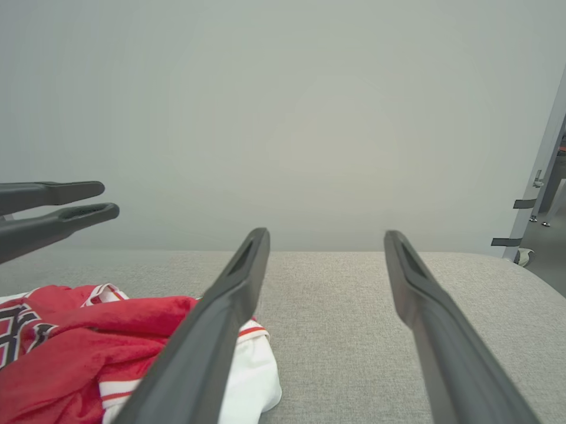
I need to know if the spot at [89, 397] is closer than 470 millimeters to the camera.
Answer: yes
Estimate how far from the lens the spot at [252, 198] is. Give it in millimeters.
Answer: 626
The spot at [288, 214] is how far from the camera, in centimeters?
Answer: 62.8
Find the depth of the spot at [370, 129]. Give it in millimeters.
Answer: 526
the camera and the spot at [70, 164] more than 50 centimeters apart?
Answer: yes
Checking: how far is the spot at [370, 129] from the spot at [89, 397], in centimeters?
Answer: 51.8
